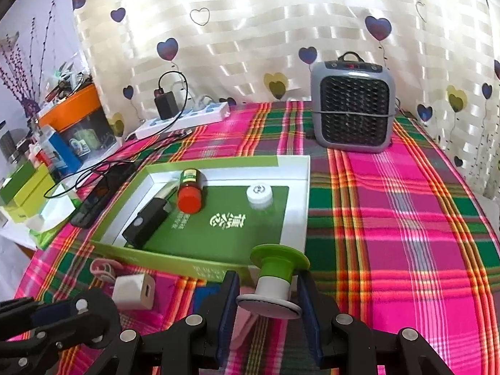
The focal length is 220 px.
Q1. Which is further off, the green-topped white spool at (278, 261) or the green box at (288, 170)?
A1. The green box is farther.

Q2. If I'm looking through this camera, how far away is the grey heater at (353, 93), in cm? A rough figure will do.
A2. Somewhere near 23 cm.

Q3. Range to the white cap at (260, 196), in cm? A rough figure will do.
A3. Depth: 23 cm.

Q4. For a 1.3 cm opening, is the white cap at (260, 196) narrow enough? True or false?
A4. False.

